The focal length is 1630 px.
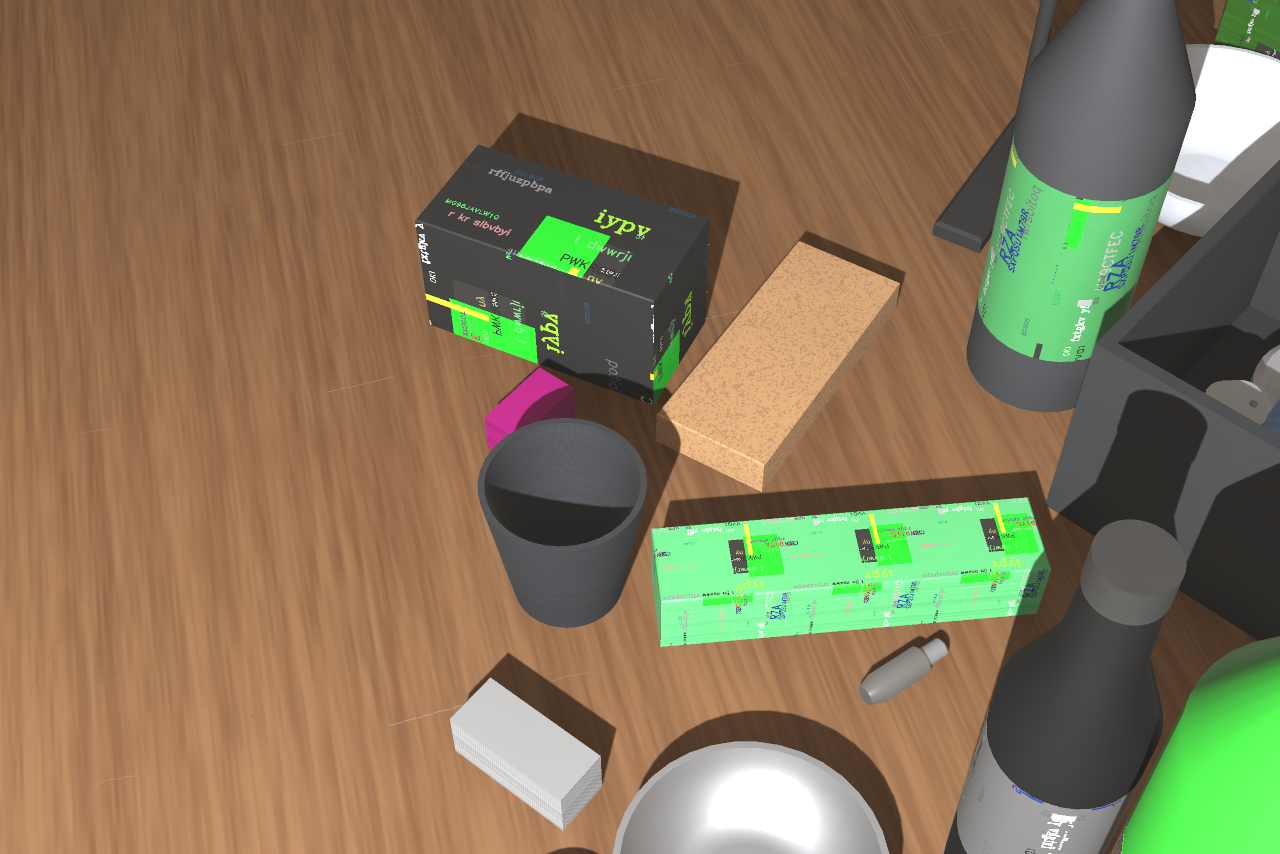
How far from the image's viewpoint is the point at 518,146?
100.4cm

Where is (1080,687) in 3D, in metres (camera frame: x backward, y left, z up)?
(-0.558, -0.151, -0.089)

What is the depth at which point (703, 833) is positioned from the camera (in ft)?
2.313

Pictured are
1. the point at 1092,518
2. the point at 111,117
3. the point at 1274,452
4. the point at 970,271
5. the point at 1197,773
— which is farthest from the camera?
the point at 111,117

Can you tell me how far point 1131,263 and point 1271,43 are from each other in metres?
0.278

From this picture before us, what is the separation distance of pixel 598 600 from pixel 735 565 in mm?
66

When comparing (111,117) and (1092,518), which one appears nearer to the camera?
(1092,518)

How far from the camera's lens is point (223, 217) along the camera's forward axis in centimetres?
96.4

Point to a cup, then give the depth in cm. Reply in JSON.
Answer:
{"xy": [564, 507], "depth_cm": 79.5}

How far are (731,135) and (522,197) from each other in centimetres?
20.3

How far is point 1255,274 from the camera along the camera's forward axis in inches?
34.66

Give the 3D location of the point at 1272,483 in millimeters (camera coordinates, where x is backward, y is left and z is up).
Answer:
(-708, -275, -25)

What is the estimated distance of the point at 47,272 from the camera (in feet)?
3.065

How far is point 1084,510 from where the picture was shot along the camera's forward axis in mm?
807

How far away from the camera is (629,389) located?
2.845 feet

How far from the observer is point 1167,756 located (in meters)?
0.495

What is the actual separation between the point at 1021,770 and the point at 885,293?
359 millimetres

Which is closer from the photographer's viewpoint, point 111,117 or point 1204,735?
point 1204,735
